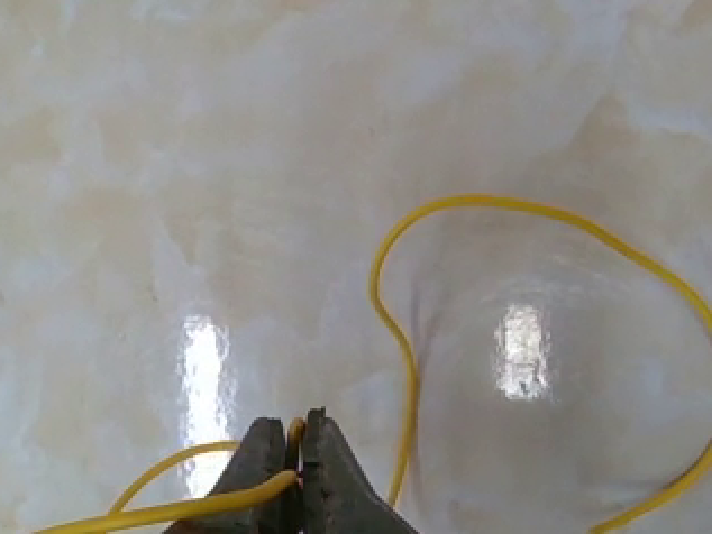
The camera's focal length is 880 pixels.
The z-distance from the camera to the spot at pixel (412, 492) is 0.19 metres.
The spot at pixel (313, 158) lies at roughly 0.21 metres from the camera.
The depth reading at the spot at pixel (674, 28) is 0.18 metres.
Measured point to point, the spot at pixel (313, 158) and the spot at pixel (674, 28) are 0.08 metres apart.
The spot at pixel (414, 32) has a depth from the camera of 0.20 metres.
